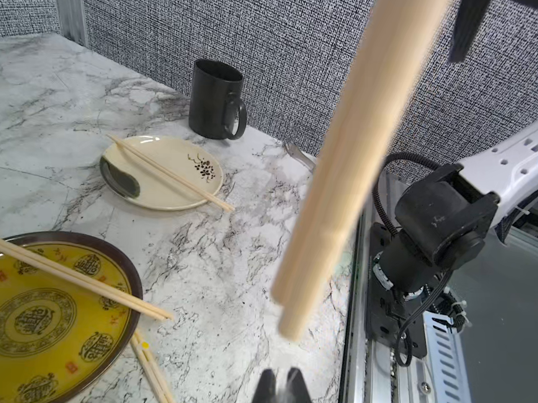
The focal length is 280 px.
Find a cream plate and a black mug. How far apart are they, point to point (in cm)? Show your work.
Cream plate: pixel (133, 180), depth ~ 34.8 cm
Black mug: pixel (217, 105), depth ~ 44.5 cm
Gap in the image plane ~ 15.1 cm
Depth gap = 44.5 - 34.8 = 9.7 cm
Straight-line distance = sqrt(gap in the image plane**2 + depth gap**2) = sqrt(15.1**2 + 9.7**2) = 17.9 cm
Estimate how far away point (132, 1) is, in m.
0.57
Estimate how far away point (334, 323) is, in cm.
30.5
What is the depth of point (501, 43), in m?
0.45
